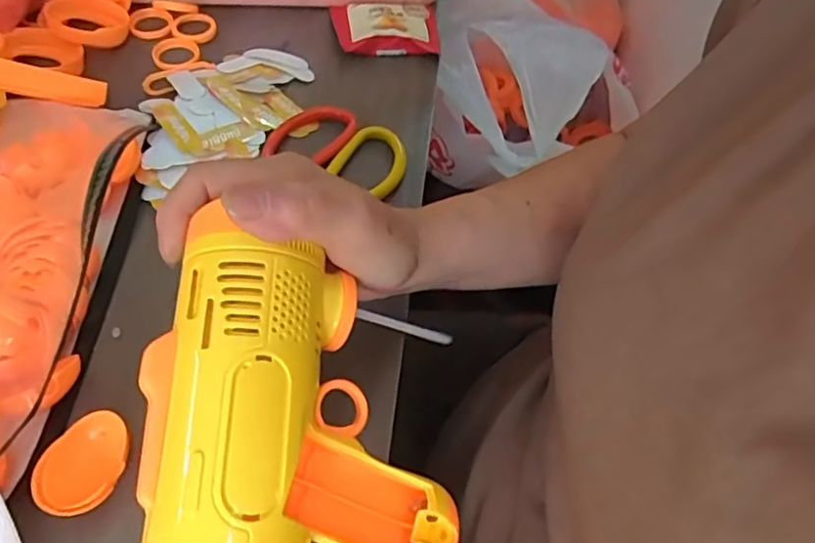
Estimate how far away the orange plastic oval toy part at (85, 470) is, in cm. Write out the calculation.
Opposite edges: (125, 424), (40, 510)
Real size ≈ 5.5 cm
Apparent size = √((125 - 40)² + (510 - 424)²) = 121 px
Focal length ≈ 610 px
Distance = focal length · real size / apparent size = 610 · 5.5 / 121 = 27.7 cm
